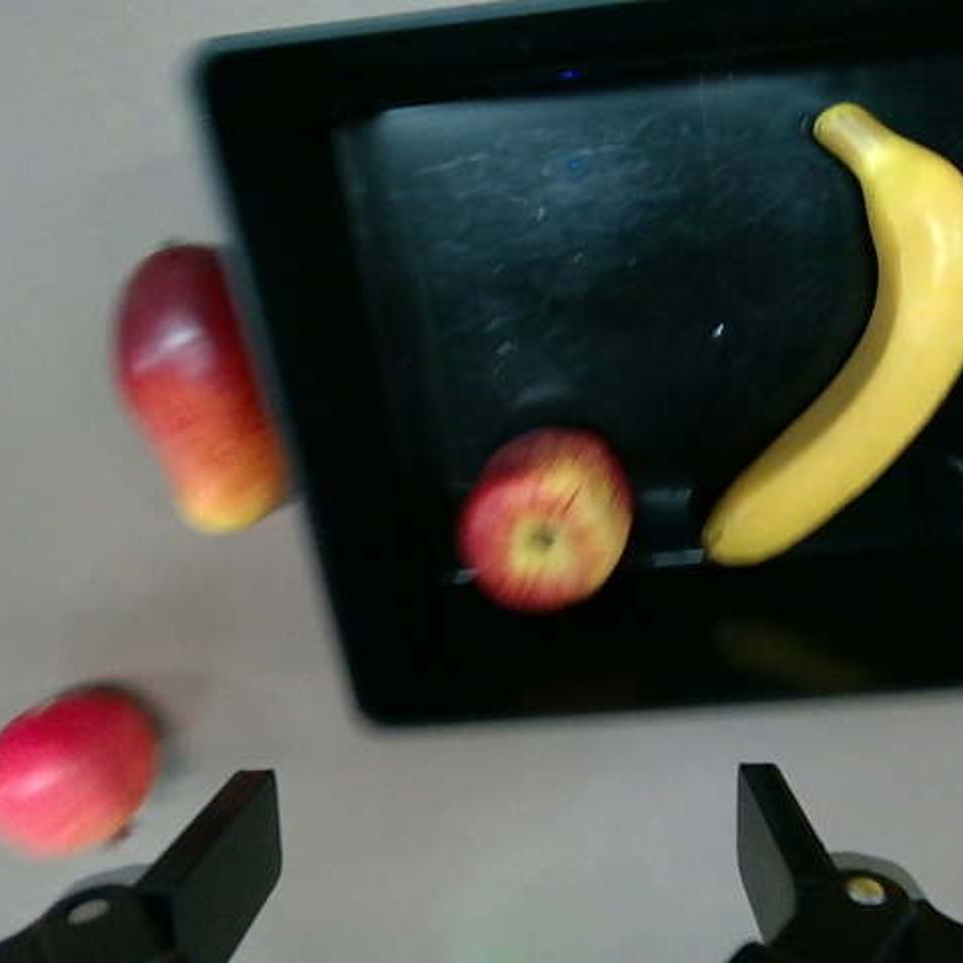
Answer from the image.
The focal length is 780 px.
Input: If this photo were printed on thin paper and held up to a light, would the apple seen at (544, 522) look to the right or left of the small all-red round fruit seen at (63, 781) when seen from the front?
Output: right
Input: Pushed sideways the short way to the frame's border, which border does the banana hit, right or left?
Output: right
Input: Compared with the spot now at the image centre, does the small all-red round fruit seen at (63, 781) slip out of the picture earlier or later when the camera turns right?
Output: earlier
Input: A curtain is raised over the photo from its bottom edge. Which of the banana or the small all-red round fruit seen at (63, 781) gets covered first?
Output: the small all-red round fruit
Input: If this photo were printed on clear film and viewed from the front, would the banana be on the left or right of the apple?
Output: right
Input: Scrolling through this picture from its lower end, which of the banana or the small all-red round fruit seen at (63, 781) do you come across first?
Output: the small all-red round fruit
